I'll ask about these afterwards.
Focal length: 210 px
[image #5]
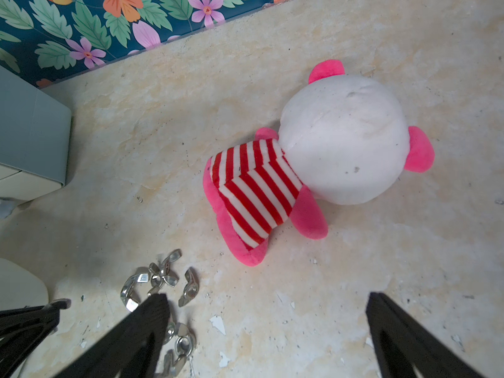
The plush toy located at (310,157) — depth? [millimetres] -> 166 mm from the camera.
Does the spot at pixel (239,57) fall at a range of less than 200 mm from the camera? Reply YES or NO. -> NO
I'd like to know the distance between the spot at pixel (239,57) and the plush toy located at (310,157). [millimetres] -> Looks like 228 mm.
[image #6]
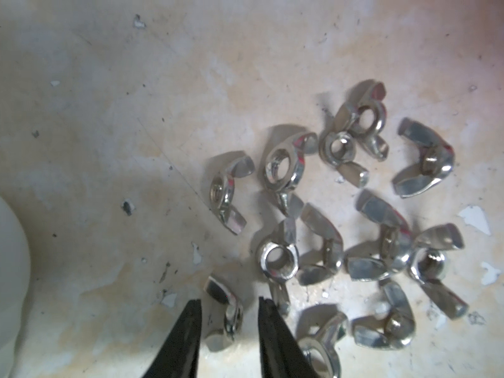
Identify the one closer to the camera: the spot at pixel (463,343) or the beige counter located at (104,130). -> That's the beige counter located at (104,130).
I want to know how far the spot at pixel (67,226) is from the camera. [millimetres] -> Around 92 mm.
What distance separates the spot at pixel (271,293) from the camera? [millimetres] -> The depth is 105 mm.
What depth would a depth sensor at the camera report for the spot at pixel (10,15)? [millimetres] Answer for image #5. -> Maybe 337 mm.
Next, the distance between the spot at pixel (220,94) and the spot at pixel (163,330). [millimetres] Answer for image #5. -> 276 mm or so.
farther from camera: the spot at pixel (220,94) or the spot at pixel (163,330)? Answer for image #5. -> The spot at pixel (220,94), it's more distant.
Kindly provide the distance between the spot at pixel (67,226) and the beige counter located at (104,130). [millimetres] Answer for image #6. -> It's about 45 mm.
